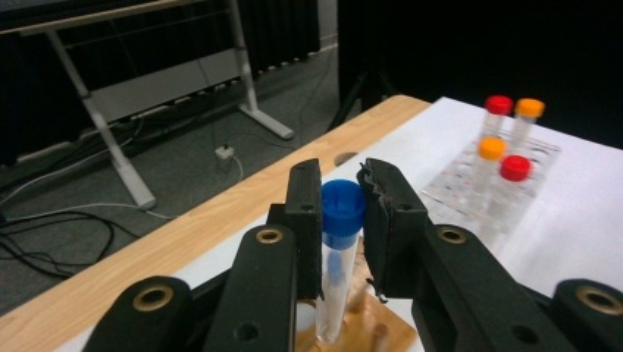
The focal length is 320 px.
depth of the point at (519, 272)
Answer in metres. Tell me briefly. 0.308 m or so.
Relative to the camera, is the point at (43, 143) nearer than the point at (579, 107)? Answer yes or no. no
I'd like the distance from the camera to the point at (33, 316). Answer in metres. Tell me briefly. It's roughly 0.327 m from the lens.
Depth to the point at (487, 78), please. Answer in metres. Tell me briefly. I'd estimate 1.055 m.
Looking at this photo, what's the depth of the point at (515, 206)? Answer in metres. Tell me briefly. Roughly 0.276 m from the viewpoint.
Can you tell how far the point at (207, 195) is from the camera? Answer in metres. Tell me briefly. Somewhere near 1.366 m.
